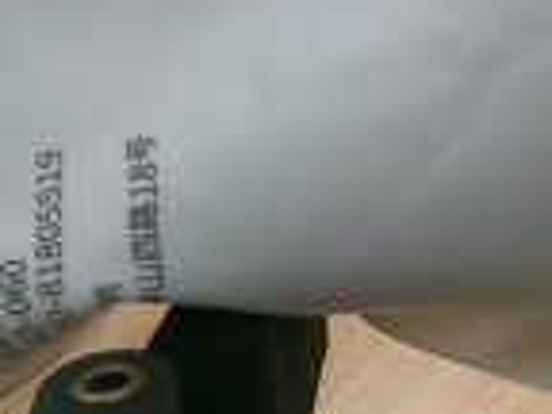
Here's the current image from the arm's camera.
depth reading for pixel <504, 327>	81 mm
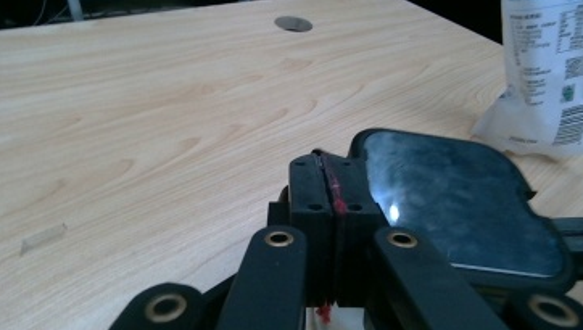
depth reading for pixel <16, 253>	179 mm
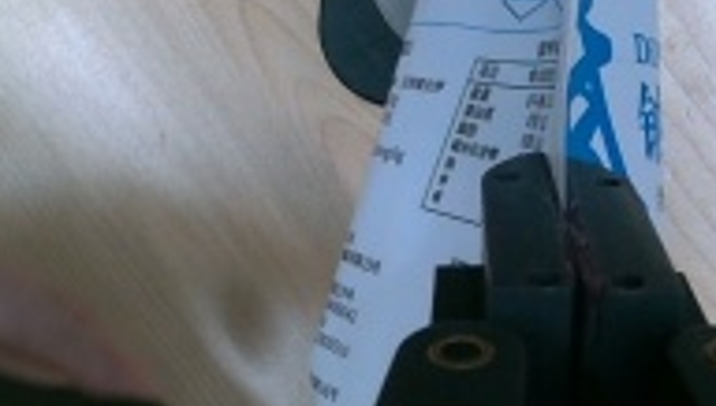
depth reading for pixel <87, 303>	272 mm
